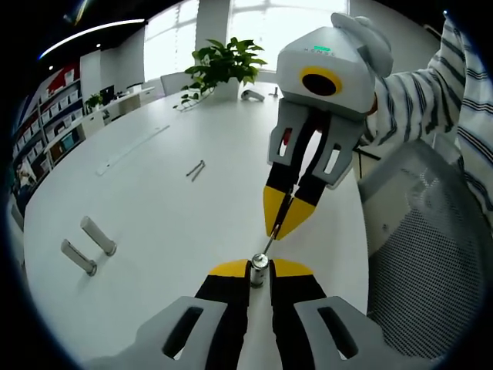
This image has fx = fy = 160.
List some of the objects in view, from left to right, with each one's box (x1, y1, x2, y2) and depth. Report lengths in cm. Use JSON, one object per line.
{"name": "grey mesh chair", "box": [160, 72, 191, 96], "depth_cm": 118.7}
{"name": "green potted plant", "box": [181, 37, 267, 108], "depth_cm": 62.6}

